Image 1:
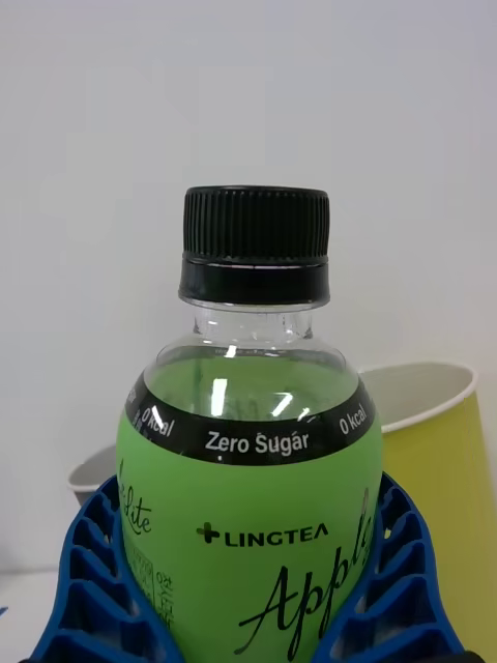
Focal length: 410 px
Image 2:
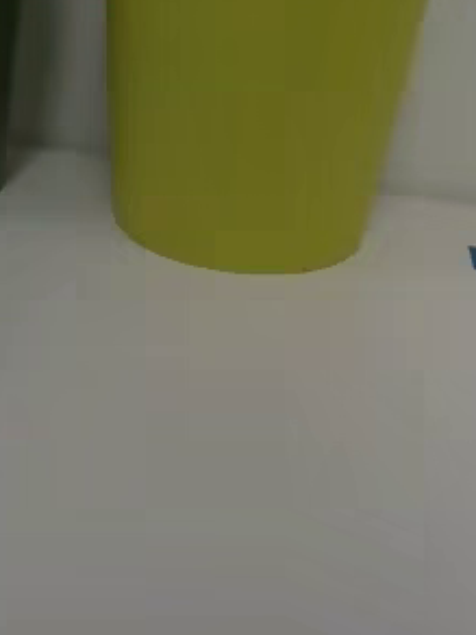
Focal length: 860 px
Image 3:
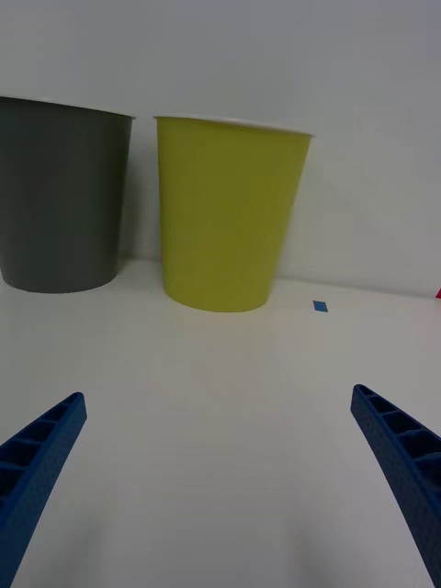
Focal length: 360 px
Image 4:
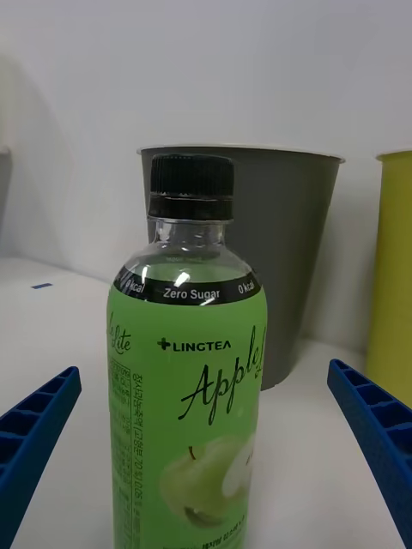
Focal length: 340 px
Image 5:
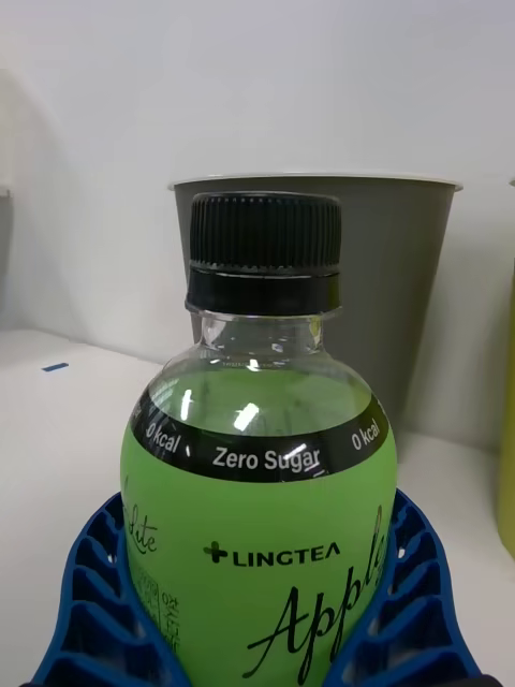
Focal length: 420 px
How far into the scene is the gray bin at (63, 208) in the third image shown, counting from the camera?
about 429 mm
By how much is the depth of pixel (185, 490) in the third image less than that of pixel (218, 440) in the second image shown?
114 mm
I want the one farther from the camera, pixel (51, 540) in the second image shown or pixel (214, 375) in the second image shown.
pixel (214, 375) in the second image shown
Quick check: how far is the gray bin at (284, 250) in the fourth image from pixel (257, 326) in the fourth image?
about 183 mm
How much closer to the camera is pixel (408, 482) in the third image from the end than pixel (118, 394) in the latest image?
416 mm
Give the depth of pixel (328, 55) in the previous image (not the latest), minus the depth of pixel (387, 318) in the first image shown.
-94 mm
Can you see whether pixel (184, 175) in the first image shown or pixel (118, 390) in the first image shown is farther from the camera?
pixel (118, 390) in the first image shown
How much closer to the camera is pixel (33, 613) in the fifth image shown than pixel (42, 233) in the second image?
270 mm
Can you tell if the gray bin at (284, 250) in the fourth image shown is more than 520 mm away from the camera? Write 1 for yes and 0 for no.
0
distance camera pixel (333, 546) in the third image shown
about 206 mm
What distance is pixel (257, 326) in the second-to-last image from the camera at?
about 117 mm
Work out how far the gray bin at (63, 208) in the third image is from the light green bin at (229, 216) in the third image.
about 198 mm
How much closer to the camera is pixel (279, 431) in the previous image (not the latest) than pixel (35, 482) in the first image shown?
391 mm
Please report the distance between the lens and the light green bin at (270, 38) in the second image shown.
about 407 mm
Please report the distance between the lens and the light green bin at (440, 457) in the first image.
about 304 mm
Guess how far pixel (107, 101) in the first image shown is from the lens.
about 479 mm
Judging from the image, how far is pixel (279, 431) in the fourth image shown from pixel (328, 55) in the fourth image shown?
about 384 mm
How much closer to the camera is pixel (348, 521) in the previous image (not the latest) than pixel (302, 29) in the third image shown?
268 mm
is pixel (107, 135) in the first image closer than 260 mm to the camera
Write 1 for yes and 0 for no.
0
